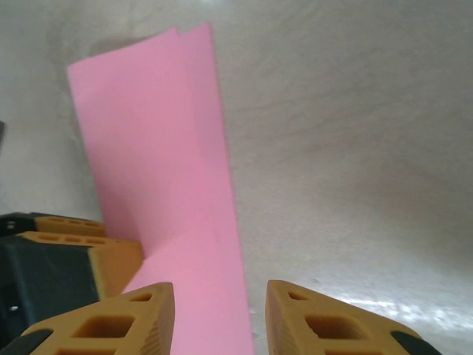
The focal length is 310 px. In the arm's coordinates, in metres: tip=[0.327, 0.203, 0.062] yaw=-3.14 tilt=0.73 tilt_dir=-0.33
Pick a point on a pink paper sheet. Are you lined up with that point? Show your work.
Pink paper sheet: pixel (147, 102)
Going straight down, the gripper lands at: (298, 242)
Gap right in the image ≈ -0.093 m
Gap up in the image ≈ 0.058 m
Image right, in the arm's axes = (cos(yaw), sin(yaw)) = (cos(-3.14), sin(-3.14)) = (-1.000, -0.002)
Image up, in the arm's axes = (-sin(yaw), cos(yaw)) = (0.002, -1.000)
Move = gap right × image right + gap up × image up = -0.093 × (-1.000, -0.002) + 0.058 × (0.002, -1.000) = (0.093, -0.058) m
Goal = tip + move = (0.327, 0.203) + (0.093, -0.058) = (0.420, 0.145) m
Length of the move = √(0.093² + (-0.058)²) = 0.110 m
Lined up (within 0.02 m)? 0.110 ≥ 0.02, so no
